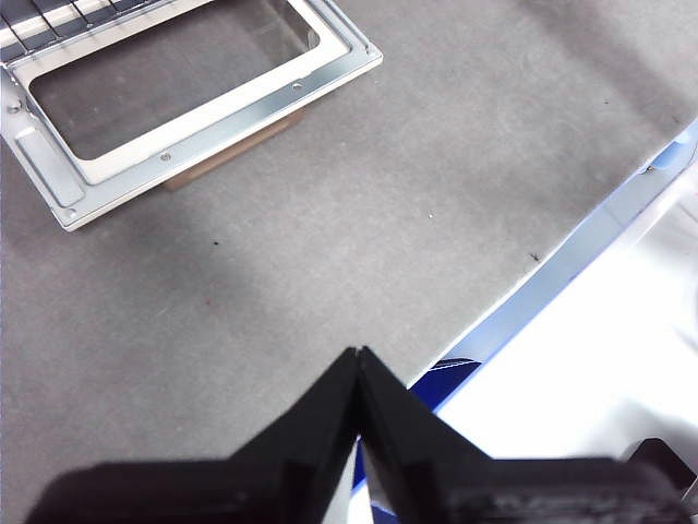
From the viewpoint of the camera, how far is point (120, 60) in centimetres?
43.7

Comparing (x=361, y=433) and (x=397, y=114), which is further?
(x=397, y=114)

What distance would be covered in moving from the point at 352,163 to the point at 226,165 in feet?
0.358

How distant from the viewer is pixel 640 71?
0.535 meters

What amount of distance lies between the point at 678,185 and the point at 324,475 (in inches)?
20.83

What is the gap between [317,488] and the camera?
0.252 feet

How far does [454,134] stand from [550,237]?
0.130 m

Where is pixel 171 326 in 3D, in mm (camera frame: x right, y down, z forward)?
(-137, 48, 367)

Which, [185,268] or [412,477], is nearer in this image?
[412,477]

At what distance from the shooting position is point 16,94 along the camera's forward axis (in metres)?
0.365

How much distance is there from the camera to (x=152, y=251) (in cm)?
38.5

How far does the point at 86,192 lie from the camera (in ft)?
1.137

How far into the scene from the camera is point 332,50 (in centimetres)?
42.8

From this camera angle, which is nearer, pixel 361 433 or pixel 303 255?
pixel 361 433

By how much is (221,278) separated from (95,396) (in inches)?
4.63

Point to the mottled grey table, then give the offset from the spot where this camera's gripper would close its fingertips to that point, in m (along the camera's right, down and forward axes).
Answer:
[360, 206], offset (0.002, -0.078, 0.304)

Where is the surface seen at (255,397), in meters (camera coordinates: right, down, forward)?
(-0.073, 0.098, 0.359)

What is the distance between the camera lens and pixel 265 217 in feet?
1.343
